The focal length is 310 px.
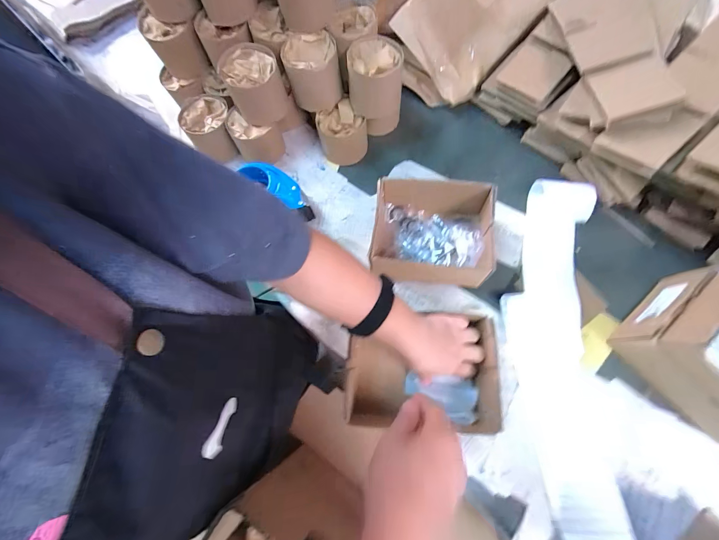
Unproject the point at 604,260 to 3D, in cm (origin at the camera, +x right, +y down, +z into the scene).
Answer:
(43.9, -1.7, 55.9)

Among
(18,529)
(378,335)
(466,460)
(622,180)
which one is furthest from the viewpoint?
(622,180)

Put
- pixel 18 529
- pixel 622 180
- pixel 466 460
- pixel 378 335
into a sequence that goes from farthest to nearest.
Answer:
1. pixel 622 180
2. pixel 466 460
3. pixel 378 335
4. pixel 18 529

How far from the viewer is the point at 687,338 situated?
368 millimetres

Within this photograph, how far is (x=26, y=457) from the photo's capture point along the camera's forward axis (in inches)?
5.30

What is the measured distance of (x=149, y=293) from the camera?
19.1 cm

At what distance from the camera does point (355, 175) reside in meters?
0.62

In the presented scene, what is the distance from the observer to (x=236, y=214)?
240mm

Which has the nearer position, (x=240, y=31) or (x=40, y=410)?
(x=40, y=410)

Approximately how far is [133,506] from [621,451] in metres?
0.58

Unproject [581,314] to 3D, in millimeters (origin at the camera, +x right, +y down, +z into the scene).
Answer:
(360, 72, 504)

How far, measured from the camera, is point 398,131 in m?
0.65

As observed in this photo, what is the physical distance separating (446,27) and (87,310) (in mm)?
912

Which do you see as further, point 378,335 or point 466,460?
point 466,460

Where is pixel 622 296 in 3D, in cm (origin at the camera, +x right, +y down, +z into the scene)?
(45.8, 4.7, 54.3)

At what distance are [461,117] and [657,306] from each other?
18.63 inches

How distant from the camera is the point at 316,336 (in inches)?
20.64

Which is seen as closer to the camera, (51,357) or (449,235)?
(51,357)

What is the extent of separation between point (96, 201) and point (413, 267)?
380 mm

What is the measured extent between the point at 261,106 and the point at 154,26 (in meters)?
0.25

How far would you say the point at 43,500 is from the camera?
142mm

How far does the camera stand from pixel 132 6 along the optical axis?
0.80 metres

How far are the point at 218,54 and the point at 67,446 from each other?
60.0 centimetres
